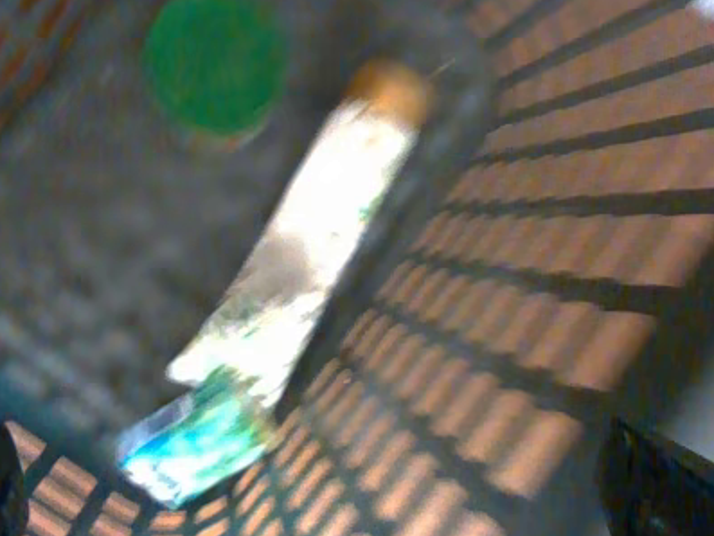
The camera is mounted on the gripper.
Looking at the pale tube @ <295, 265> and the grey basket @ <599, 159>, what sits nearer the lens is the grey basket.
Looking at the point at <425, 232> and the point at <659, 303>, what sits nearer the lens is the point at <659, 303>.
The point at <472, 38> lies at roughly 0.364 m from the camera.
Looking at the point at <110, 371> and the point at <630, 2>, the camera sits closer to the point at <630, 2>.
